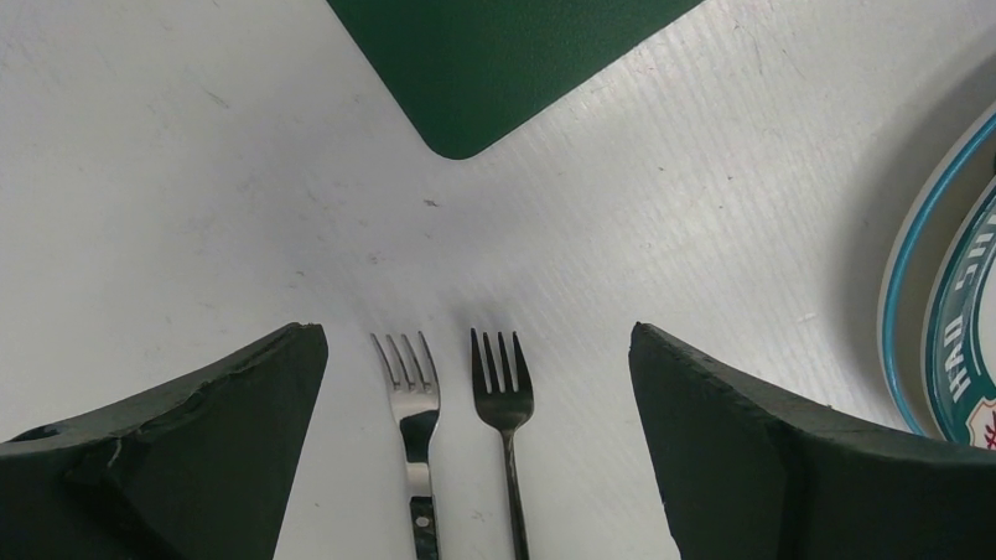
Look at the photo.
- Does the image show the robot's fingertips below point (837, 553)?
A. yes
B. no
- B
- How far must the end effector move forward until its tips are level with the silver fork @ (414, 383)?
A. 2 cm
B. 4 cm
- B
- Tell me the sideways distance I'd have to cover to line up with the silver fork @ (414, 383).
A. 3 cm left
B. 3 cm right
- A
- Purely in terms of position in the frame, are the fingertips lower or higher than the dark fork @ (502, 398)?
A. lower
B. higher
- B
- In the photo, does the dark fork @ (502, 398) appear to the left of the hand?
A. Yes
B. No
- B
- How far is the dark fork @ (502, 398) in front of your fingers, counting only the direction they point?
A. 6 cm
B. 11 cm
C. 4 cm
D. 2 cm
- C
